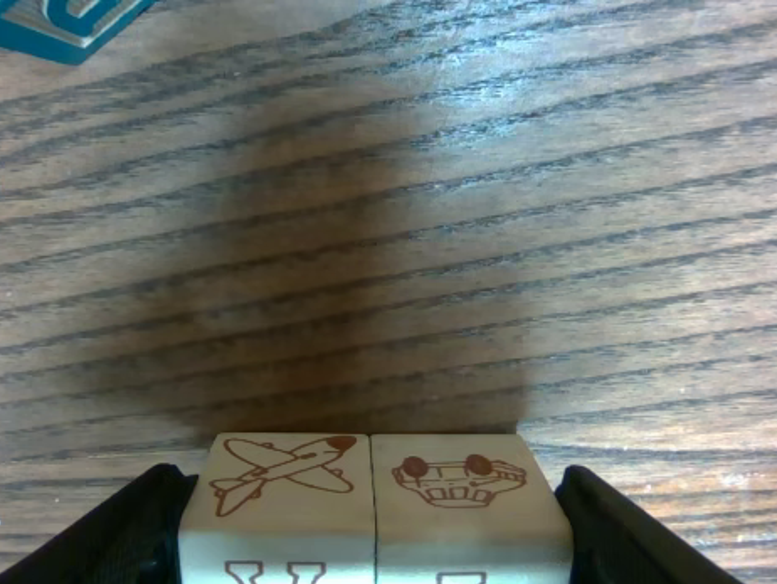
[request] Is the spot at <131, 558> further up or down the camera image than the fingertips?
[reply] down
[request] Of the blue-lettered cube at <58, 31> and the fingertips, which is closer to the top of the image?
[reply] the blue-lettered cube at <58, 31>
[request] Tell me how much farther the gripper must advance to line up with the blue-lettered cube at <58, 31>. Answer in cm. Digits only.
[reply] 1.4
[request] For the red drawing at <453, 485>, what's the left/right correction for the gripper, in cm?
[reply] right: 1.7
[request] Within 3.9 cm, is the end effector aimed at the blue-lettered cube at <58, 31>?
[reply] no
